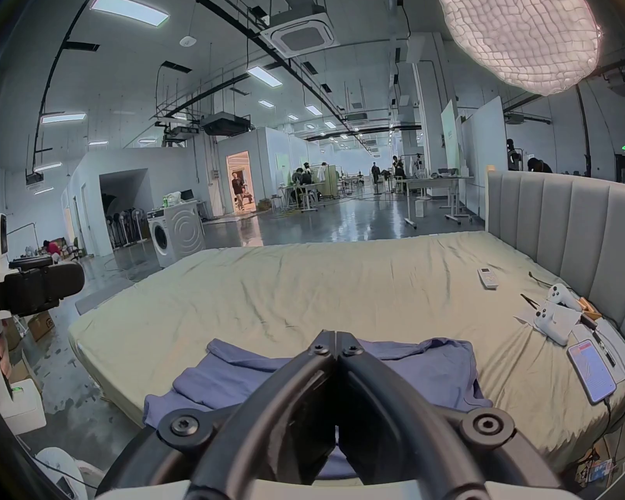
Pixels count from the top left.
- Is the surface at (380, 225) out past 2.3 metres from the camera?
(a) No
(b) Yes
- b
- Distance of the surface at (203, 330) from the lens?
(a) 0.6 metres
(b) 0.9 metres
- a
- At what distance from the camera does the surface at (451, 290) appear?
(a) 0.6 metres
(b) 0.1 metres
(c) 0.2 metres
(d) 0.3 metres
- a
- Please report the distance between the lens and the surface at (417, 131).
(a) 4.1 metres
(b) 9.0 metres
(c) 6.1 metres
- c
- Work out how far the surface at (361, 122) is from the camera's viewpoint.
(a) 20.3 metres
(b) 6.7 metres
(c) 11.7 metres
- b
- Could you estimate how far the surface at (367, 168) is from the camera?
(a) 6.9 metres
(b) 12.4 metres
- a
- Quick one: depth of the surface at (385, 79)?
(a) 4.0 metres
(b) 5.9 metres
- b
